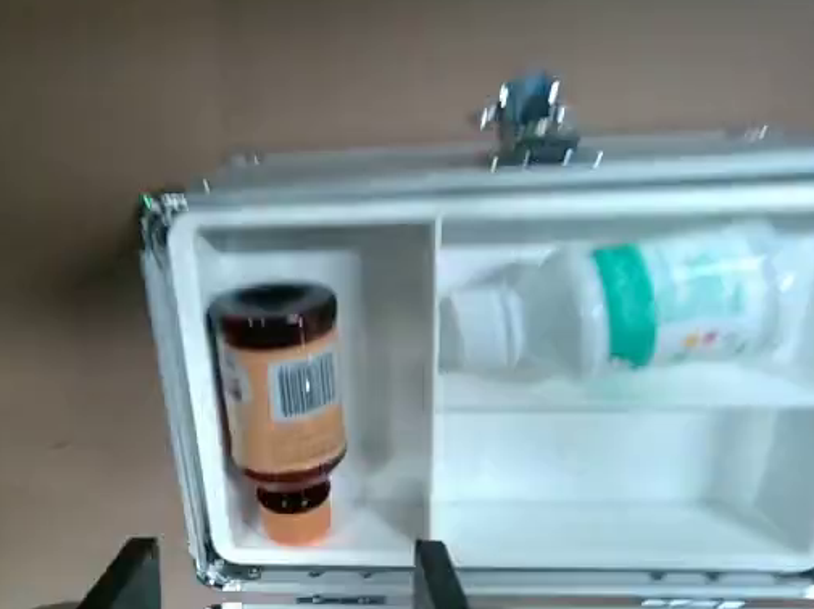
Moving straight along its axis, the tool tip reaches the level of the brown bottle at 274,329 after 5.9cm.
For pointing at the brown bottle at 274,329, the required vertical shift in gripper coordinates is up.
